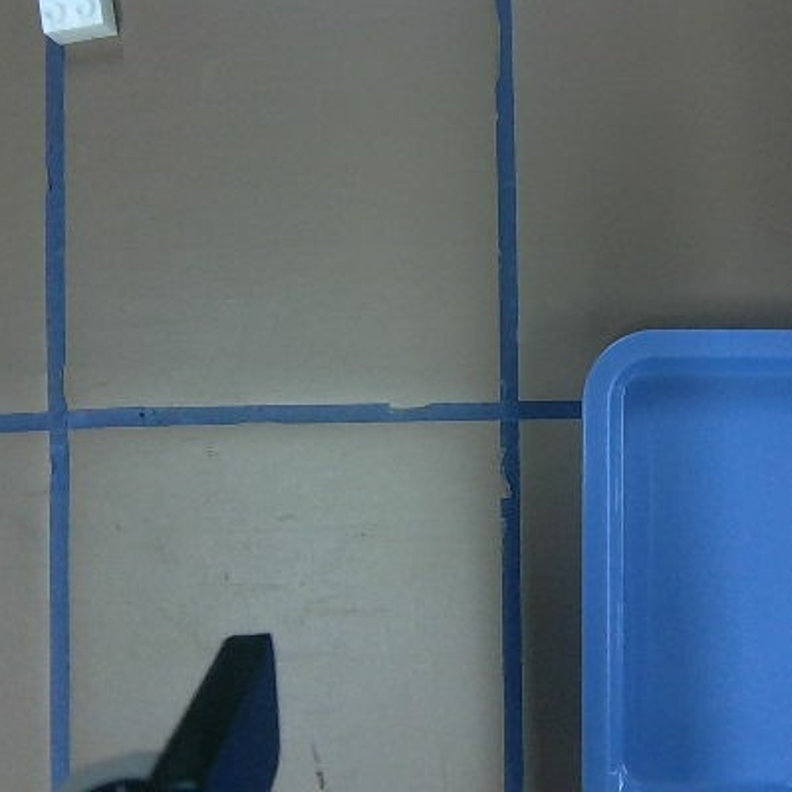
Compute the lateral displacement of the block from the center of the fingertips.
left by 0.219 m

What vertical jog, in the gripper's frame, puts the fingertips in line with the block?
up by 0.178 m

If the gripper moves 0.7 m in the direction it points, is it still short of the block, or not?
no

